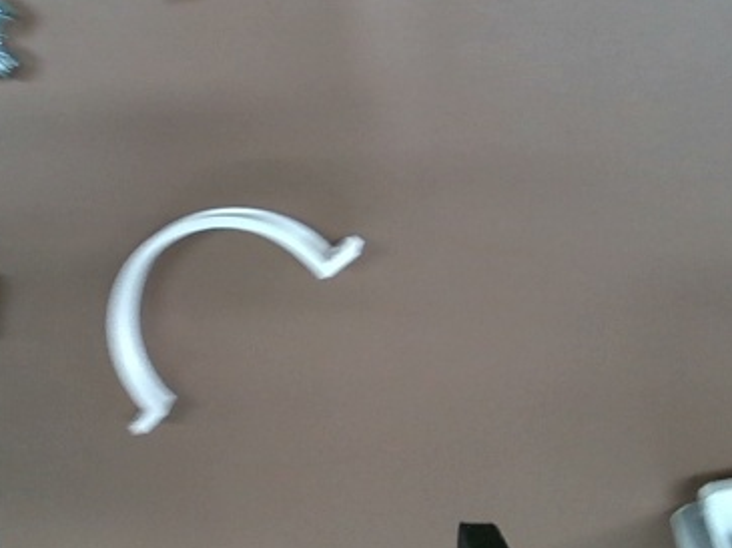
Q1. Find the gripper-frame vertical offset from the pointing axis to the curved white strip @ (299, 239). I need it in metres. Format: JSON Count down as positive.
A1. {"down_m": -0.039}

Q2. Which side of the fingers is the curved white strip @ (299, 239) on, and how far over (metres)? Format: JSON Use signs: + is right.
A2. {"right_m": 0.021}

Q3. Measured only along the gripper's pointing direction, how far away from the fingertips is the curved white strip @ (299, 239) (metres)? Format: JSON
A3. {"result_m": 0.323}

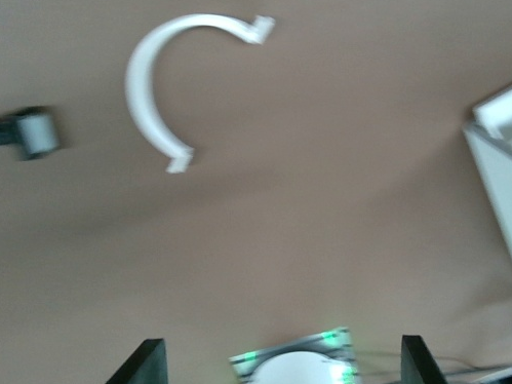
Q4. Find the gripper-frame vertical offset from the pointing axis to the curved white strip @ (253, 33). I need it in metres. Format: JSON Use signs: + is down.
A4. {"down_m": -0.205}

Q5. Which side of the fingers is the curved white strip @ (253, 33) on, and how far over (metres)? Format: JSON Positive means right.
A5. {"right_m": -0.049}

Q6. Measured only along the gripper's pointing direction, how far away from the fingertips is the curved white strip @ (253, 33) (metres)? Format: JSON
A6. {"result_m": 0.262}

